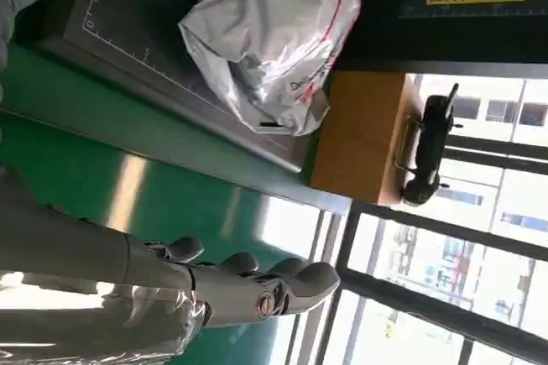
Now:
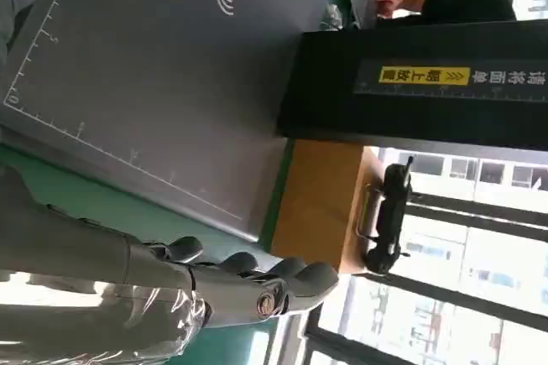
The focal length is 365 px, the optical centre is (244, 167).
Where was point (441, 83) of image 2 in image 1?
[495, 0]
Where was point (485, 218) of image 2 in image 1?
[524, 159]
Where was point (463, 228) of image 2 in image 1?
[499, 170]
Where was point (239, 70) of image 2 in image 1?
out of view
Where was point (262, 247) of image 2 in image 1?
[302, 181]
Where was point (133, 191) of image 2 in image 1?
[191, 117]
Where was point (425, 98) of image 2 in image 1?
[476, 18]
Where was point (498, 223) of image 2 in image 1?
[538, 164]
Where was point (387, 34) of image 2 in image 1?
out of view
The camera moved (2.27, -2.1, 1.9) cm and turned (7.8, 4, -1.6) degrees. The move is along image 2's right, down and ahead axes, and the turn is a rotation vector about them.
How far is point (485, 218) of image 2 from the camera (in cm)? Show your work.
In image 1: (524, 159)
Lens distortion: small
With the camera's turn undone = (524, 159) rotated by (-7.8, -4, 1.6) degrees = (487, 215)
Parallax in y = 215 - 218 = -3 px, too small to triangulate
Estimated depth ≈ 262.7 cm
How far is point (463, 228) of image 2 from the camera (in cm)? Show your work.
In image 1: (499, 170)
Lens distortion: small
With the camera's turn undone = (499, 170) rotated by (-7.8, -4, 1.6) degrees = (465, 225)
Parallax in y = 225 - 228 = -3 px, too small to triangulate
Estimated depth ≈ 270.6 cm
